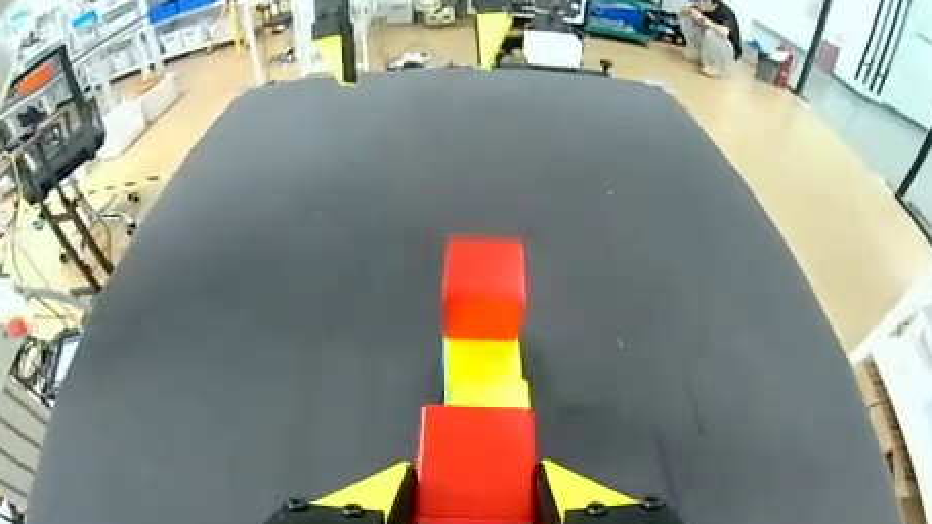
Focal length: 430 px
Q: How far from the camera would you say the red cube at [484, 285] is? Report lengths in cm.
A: 15.8
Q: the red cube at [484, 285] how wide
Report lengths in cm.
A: 3.0
